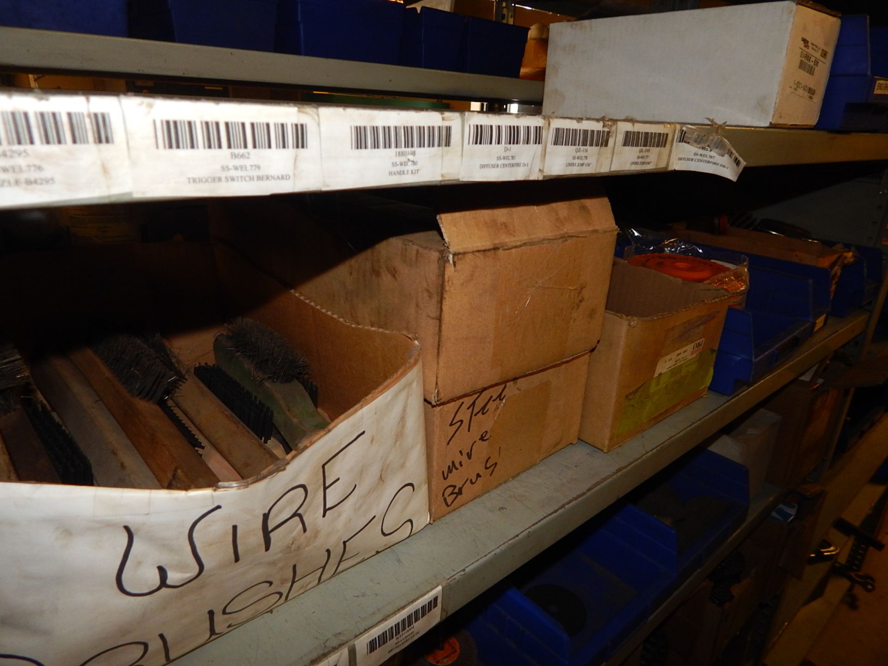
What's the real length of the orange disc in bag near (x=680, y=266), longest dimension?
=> about 119 mm
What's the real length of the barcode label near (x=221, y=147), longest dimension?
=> about 86 mm
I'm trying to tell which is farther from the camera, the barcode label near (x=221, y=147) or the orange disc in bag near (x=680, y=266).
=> the orange disc in bag
